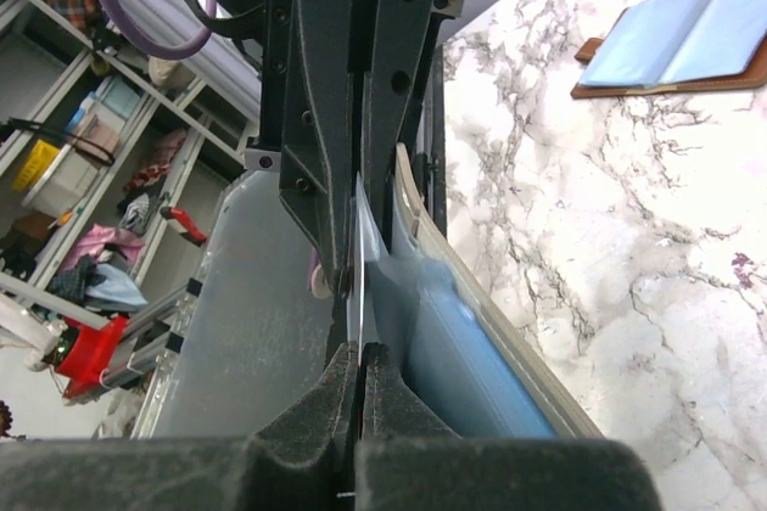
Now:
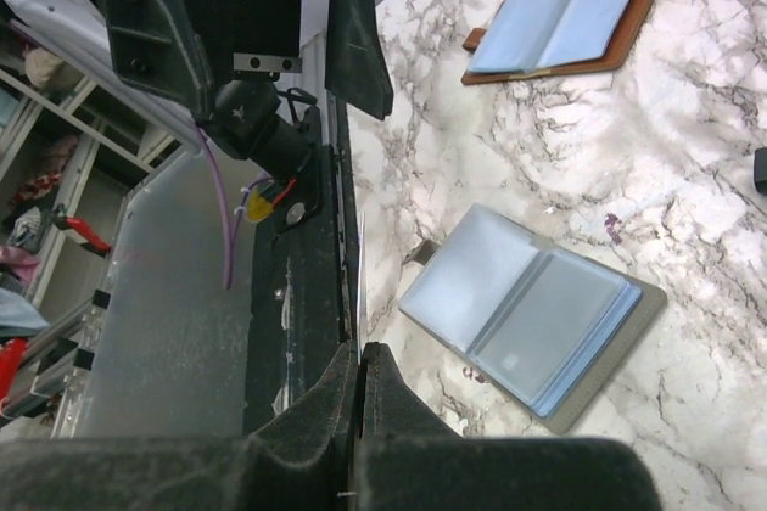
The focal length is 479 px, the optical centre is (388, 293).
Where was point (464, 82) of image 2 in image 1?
[574, 95]
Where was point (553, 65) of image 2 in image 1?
[680, 80]
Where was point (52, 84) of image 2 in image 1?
[169, 82]
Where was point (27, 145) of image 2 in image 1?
[143, 137]
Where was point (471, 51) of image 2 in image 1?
[585, 63]
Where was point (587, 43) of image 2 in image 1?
[724, 57]
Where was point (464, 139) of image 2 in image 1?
[569, 156]
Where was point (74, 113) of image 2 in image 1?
[185, 109]
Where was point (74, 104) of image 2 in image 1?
[186, 100]
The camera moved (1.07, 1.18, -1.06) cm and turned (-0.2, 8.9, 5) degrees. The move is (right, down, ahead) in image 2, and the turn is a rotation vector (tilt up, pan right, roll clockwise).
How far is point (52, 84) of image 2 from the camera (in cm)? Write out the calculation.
Same point in image 1: (169, 82)
Lens distortion: small
Without the rotation = (169, 82) rotated by (0.2, -8.9, -5) degrees = (51, 85)
Shift in x = 51 - 52 = -1 px, too small to triangulate
Estimated depth ≈ 210.9 cm
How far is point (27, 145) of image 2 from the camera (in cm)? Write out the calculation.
Same point in image 1: (143, 137)
Lens distortion: small
Without the rotation = (143, 137) rotated by (0.2, -8.9, -5) degrees = (25, 147)
Shift in x = 25 - 27 = -2 px, too small to triangulate
Estimated depth ≈ 248.8 cm
